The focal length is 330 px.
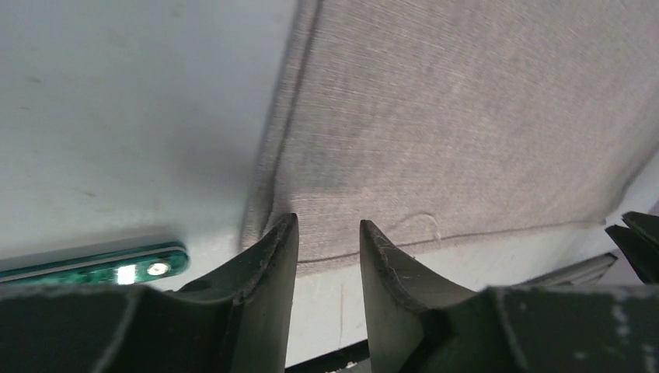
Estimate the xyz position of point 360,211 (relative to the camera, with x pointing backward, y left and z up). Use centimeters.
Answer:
(-18.1, -1.6, -1.3)

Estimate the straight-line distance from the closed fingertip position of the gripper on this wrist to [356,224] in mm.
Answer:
39

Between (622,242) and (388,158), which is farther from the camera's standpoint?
(622,242)

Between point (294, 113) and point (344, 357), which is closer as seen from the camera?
point (294, 113)

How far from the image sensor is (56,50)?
0.09 meters

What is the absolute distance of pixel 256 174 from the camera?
5.32 inches

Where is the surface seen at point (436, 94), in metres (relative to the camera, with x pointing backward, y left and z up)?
(-0.164, -0.052, 0.046)

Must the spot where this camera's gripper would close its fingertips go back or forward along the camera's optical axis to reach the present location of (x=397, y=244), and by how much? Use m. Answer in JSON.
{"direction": "forward", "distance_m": 0.068}

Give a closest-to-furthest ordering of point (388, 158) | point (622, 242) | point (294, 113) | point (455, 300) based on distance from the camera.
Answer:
point (455, 300)
point (294, 113)
point (388, 158)
point (622, 242)

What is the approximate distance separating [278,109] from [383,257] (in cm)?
6.7

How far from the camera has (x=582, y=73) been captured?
22.3cm

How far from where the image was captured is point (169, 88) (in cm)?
10.3

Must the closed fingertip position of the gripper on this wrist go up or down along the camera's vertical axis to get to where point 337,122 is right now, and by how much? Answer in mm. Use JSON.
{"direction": "up", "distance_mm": 46}

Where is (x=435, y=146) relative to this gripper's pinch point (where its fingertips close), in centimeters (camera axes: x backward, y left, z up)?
(-3.5, -5.9, 4.1)

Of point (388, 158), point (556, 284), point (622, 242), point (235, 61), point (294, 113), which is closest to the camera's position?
point (235, 61)

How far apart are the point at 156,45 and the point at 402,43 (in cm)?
9.2

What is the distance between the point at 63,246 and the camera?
0.364 ft

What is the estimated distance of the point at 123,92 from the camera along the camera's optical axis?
97 millimetres

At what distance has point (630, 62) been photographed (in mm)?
251

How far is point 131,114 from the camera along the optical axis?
0.332 feet

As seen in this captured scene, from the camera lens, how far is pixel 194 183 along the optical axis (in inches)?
4.85

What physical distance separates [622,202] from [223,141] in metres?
0.57

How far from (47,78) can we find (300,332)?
0.19 metres

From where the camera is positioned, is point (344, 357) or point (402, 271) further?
point (344, 357)

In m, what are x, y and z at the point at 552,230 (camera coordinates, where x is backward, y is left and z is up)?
(-0.368, -0.247, -0.047)

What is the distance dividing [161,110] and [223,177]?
34 millimetres

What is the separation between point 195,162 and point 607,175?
43.2cm
